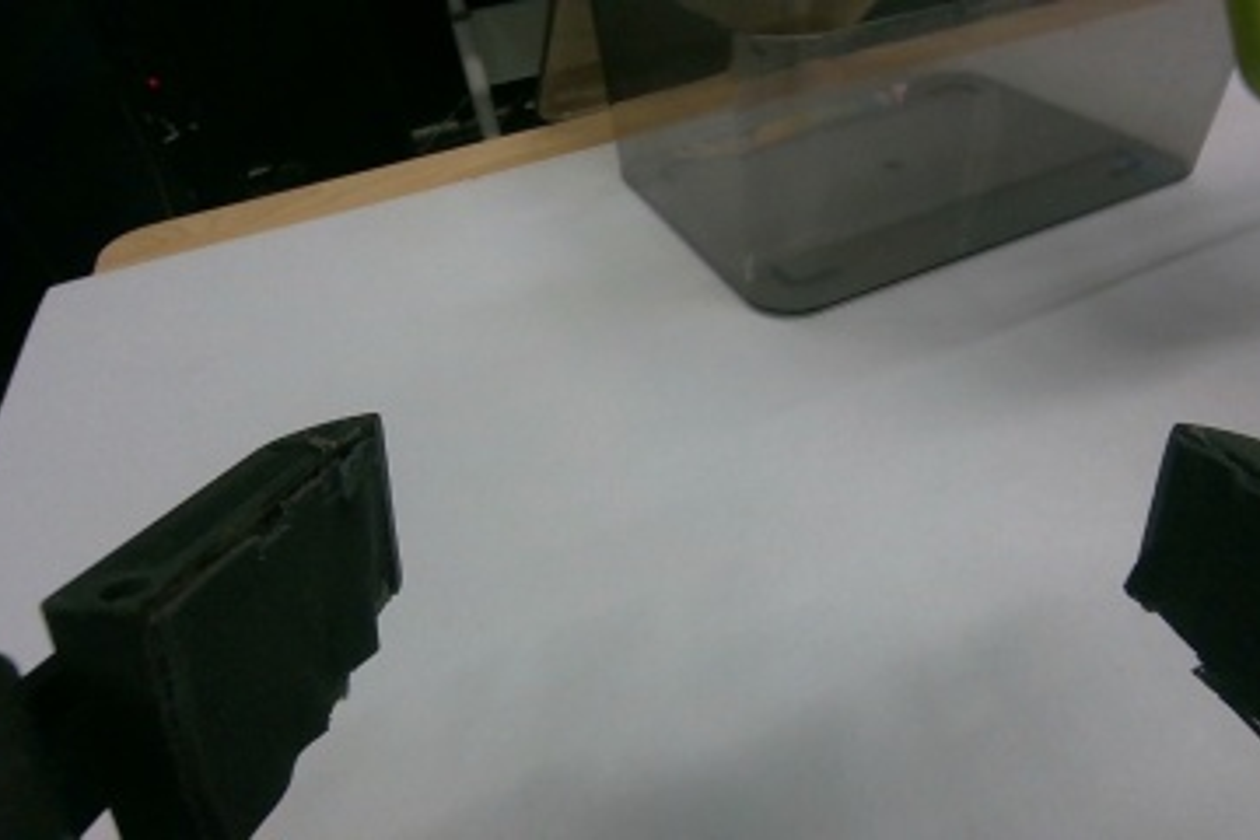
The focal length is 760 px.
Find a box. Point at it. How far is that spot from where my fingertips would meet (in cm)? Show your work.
Where the fingertips would meet: pixel (761, 471), depth ~ 11.4 cm
Box: pixel (859, 138), depth ~ 24.6 cm
Forward = object depth - fingertip depth = 24.6 - 11.4 = 13.2 cm
Right of the fingertips ~ 4.3 cm
Down from the fingertips ~ -9.9 cm
Total distance = sqrt(forward**2 + right**2 + down**2) = sqrt(13.2**2 + 4.3**2 + (-9.9)**2) = 17.1 cm
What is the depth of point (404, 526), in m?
0.23
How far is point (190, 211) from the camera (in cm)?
135.4
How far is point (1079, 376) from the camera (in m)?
0.25
